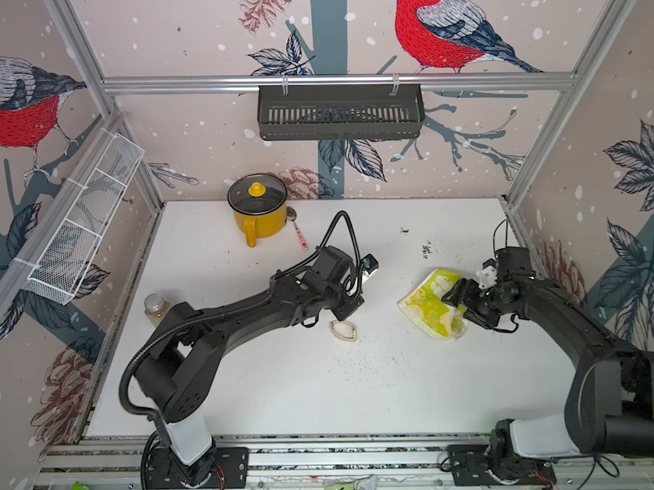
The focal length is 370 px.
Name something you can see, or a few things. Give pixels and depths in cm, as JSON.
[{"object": "black hanging wire basket", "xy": [338, 114], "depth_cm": 106.2}, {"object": "pink handled spoon", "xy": [291, 213], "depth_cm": 118.7}, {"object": "yellow pot with lid", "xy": [258, 201], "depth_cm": 110.4}]
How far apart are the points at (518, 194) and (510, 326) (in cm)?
63.8
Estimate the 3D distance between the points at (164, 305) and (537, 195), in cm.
114.8
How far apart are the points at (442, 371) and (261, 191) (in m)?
0.670
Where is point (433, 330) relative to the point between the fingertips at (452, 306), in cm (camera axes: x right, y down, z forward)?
-4.6, 5.8, 0.4
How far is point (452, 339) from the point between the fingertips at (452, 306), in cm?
9.0
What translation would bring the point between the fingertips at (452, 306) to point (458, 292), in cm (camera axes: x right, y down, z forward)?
-1.7, -4.9, -7.9
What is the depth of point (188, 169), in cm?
117.6
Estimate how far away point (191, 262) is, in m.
1.084
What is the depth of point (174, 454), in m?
0.622
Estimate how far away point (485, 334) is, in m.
0.934
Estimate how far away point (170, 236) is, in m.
1.169
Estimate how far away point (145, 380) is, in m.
0.478
